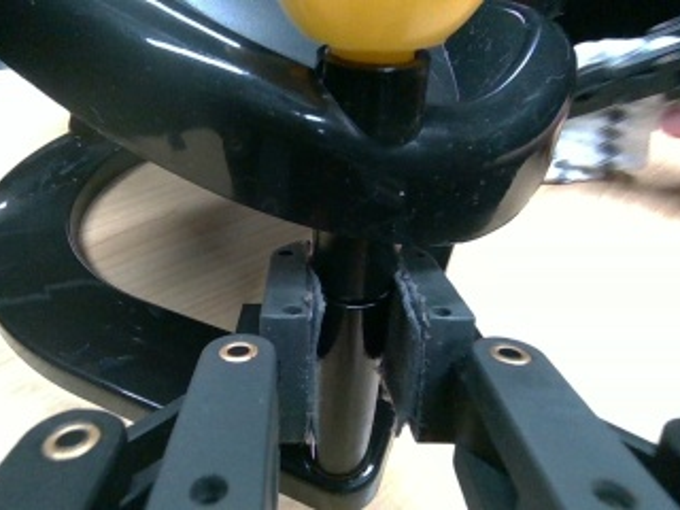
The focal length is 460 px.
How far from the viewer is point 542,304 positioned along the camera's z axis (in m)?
0.20

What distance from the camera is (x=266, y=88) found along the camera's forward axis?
0.214 ft

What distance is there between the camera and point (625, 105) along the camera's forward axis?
26.0 cm

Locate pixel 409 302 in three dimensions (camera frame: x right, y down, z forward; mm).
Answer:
(12, 9, 85)

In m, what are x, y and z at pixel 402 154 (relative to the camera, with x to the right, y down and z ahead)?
(0.009, -0.015, 0.069)

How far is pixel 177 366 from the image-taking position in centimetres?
14.8

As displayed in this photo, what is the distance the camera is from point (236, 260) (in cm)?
21.4

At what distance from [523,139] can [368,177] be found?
0.03 m

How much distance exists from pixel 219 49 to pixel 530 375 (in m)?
0.06

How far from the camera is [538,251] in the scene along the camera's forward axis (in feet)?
0.77

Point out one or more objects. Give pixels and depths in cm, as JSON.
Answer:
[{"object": "upright black post", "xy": [345, 362], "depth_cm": 9.3}]

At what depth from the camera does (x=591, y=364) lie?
0.18 metres

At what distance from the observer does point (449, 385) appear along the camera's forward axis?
78mm

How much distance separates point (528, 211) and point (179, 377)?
0.20m

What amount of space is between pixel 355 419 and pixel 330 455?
0.045 feet

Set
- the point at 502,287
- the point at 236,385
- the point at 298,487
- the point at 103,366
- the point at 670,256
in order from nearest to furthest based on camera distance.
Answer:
the point at 236,385
the point at 298,487
the point at 103,366
the point at 502,287
the point at 670,256

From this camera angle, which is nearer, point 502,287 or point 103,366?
point 103,366

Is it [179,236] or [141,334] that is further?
[179,236]
